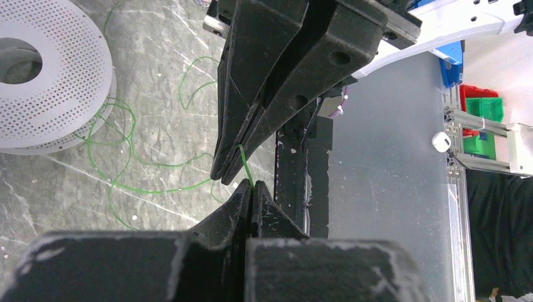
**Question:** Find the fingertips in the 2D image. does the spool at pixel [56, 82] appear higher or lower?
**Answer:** higher

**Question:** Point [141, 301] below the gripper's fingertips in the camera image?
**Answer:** yes

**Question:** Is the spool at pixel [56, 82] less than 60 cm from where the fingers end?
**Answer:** yes

